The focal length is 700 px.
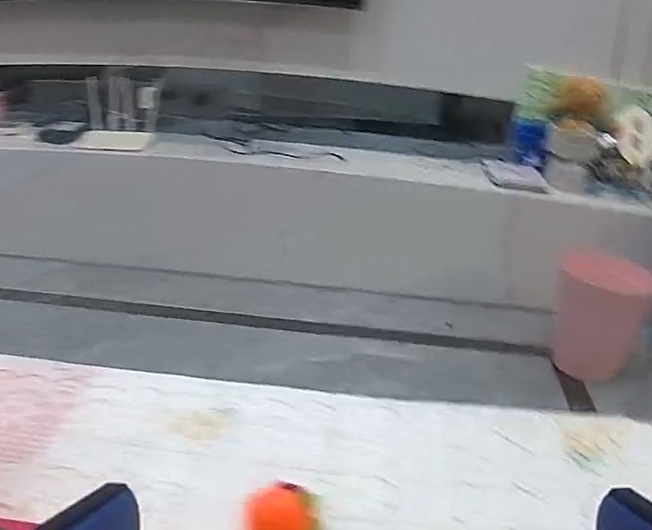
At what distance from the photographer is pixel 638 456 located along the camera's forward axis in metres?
0.531

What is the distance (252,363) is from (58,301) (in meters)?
0.516

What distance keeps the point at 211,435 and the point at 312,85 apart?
1.412 meters

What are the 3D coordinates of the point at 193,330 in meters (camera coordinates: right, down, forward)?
(-0.281, 0.137, 1.499)

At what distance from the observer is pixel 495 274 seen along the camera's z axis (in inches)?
66.68

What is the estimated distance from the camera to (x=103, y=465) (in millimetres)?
478

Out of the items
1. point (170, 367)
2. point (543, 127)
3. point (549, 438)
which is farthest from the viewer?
point (543, 127)

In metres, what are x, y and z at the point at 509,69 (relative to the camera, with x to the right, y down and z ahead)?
(0.462, -0.505, 1.747)

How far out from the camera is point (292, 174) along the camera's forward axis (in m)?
1.640

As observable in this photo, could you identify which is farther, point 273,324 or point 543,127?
point 543,127

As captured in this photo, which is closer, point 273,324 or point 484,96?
point 273,324

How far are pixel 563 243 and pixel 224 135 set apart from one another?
2.895 feet

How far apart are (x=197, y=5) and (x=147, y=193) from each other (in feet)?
1.652

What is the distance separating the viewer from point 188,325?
1518 millimetres

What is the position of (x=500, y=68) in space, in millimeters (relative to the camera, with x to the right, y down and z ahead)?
(438, -509, 1748)

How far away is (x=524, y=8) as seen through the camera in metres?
1.684

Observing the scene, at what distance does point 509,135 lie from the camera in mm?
1830

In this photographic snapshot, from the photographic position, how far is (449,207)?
1643 millimetres

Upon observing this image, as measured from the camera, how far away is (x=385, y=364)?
143.2 cm

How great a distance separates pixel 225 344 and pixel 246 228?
0.340 metres

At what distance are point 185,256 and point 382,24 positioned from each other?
0.753 metres

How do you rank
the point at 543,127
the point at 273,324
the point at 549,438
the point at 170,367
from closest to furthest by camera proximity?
1. the point at 549,438
2. the point at 170,367
3. the point at 273,324
4. the point at 543,127

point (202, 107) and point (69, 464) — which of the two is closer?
point (69, 464)
